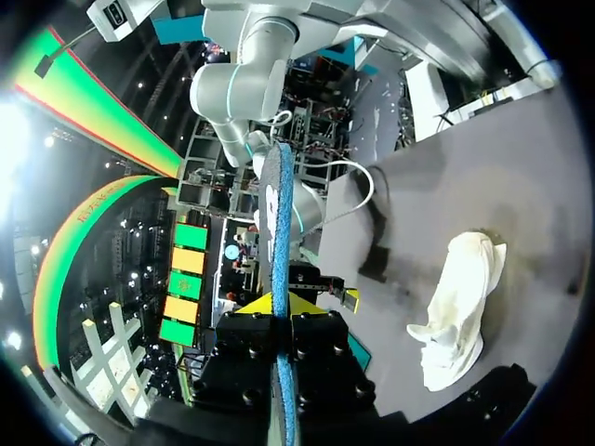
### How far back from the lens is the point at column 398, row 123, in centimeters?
It's 133.8 cm away.

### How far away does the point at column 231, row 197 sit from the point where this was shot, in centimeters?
Estimated at 231.4 cm.

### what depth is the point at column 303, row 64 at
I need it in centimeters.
Close to 363.9 cm.

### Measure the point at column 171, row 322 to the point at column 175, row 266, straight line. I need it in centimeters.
My estimate is 216.0 cm.

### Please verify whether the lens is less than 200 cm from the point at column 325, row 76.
No.

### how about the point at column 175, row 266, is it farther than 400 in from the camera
No.

